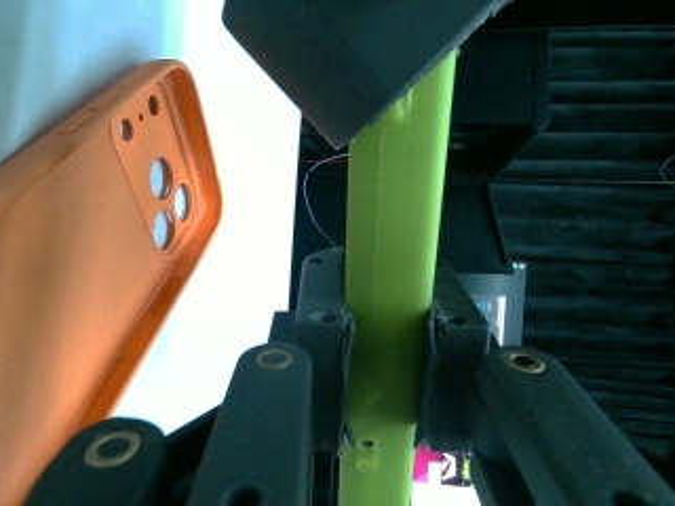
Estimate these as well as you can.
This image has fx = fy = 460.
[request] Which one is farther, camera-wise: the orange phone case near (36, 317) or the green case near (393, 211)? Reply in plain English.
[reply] Measured from the camera, the farther of the orange phone case near (36, 317) and the green case near (393, 211) is the orange phone case.
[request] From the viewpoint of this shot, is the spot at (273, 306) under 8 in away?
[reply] No
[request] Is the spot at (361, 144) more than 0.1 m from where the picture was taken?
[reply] No
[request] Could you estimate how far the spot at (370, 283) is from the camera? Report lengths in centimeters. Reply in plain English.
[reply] From where the picture was taken, the spot at (370, 283) is about 7.8 cm away.
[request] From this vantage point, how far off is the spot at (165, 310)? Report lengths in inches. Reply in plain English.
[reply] The spot at (165, 310) appears at a camera distance of 6.6 in.
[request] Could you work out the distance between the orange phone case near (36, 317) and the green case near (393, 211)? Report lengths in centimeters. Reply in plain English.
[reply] Measured point to point, the orange phone case near (36, 317) and the green case near (393, 211) are 10.1 cm apart.
